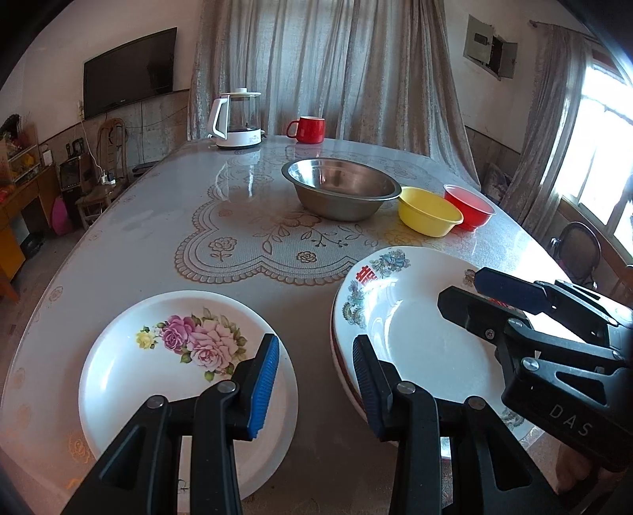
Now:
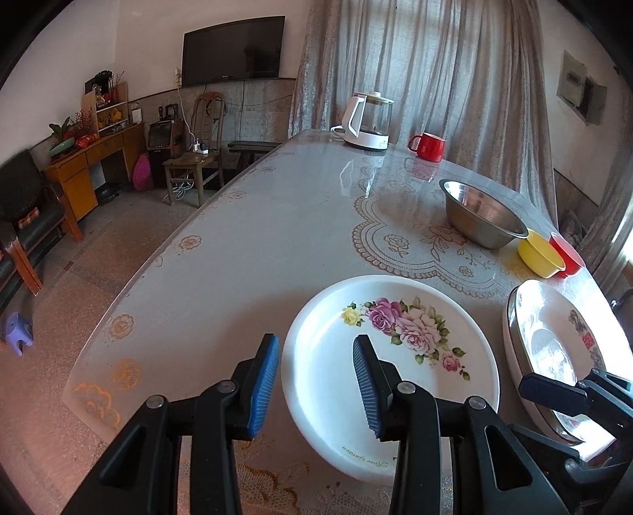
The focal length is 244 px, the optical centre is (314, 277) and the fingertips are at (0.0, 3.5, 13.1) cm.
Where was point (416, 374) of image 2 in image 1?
[195, 391]
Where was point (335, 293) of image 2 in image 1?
[122, 322]
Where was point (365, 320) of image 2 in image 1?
[159, 341]
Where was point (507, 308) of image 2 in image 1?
[338, 291]
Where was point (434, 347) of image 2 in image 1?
[228, 360]
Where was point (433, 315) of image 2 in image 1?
[226, 324]
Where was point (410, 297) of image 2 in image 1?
[199, 309]
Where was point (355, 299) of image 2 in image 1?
[146, 322]
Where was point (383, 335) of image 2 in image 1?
[173, 354]
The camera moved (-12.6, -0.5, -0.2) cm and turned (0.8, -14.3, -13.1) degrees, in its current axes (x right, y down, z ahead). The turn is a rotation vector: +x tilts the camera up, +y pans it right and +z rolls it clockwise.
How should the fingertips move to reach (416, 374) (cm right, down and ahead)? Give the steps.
In image 1: (195, 391)
Lens distortion: too large to triangulate
Depth ≈ 15.3 cm
Right of the camera ≈ 7.2 cm
Down from the camera ≈ 6.9 cm
From the fingertips = (right, down, depth) − fingertips = (7.2, 6.9, 15.3) − (0.0, 3.5, 13.1) = (7.2, 3.4, 2.2) cm
Between the fingers? no
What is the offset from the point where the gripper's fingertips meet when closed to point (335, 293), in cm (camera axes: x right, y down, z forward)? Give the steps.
In image 1: (122, 322)
Lens distortion: too large to triangulate
Depth ≈ 17.2 cm
Right of the camera = (x − centre x) × depth / focal length = (335 − 314) × 17.2 / 244 = 1.5 cm
Down from the camera = (y − centre y) × depth / focal length = (293 − 277) × 17.2 / 244 = 1.1 cm
From the fingertips = (right, down, depth) − fingertips = (1.5, 1.1, 17.2) − (0.0, 3.5, 13.1) = (1.5, -2.4, 4.1) cm
Between the fingers? no
